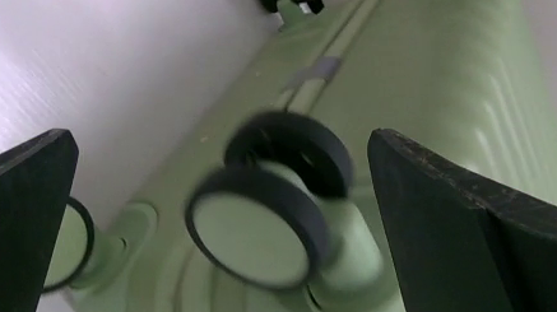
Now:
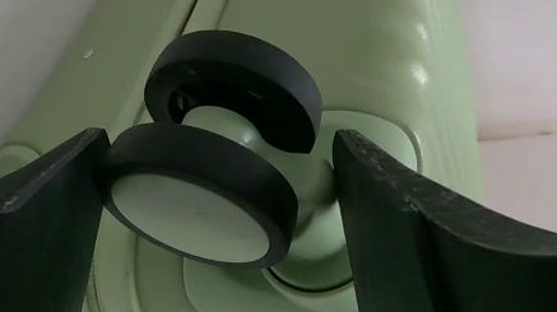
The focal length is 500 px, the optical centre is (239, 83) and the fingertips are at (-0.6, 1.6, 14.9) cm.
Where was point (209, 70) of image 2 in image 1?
[275, 134]
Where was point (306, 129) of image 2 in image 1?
[339, 184]
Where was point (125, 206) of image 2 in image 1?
[201, 230]
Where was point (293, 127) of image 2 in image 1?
[330, 183]
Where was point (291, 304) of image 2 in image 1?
out of view
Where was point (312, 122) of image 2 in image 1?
[344, 180]
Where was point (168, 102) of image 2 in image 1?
[242, 156]
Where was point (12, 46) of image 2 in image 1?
[148, 126]
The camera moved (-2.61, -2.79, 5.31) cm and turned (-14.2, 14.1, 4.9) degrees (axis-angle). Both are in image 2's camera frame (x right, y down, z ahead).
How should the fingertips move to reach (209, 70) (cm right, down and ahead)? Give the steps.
In image 1: (275, 134)
Lens distortion: small
With the camera's turn undone = (275, 134) rotated by (14.2, -14.1, -4.9) degrees = (149, 11)
Shift in x = 149 - 209 = -60 px
Pixels from centre = 149 - 239 = -90 px
Depth = (focal length * move right - pixels from centre * move ahead) / shift = (500 * (-2.61) - (-90) * 5.31) / (-60) = (-1305 - (-477.9)) / (-60) = -827.1 / (-60) = 13.8 cm
Right of the camera = (x - centre x) * depth / focal length = (209 - 239) * 13.8 / 500 = -0.8 cm
Down from the camera = (y - centre y) * depth / focal length = (70 - 83) * 13.8 / 500 = -0.4 cm
From the fingertips = (right, down, depth) - fingertips = (-0.8, -0.4, 13.8) - (-0.6, 1.6, 14.9) = (-0.2, -2.0, -1.1) cm
Would the fingertips close on that exact spot? no
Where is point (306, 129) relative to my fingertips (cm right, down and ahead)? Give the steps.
In image 1: (339, 184)
Lens distortion: small
With the camera's turn undone = (339, 184) rotated by (14.2, -14.1, -4.9) degrees = (216, 54)
Shift in x = 216 - 306 = -90 px
Pixels from centre = 216 - 239 = -23 px
Depth = (focal length * move right - pixels from centre * move ahead) / shift = (500 * (-2.61) - (-23) * 5.31) / (-90) = (-1305 - (-122.13)) / (-90) = -1182.87 / (-90) = 13.1 cm
Right of the camera = (x - centre x) * depth / focal length = (306 - 239) * 13.1 / 500 = 1.8 cm
Down from the camera = (y - centre y) * depth / focal length = (129 - 83) * 13.1 / 500 = 1.2 cm
From the fingertips = (right, down, depth) - fingertips = (1.8, 1.2, 13.1) - (-0.6, 1.6, 14.9) = (2.4, -0.4, -1.8) cm
Would the fingertips close on that exact spot? maybe
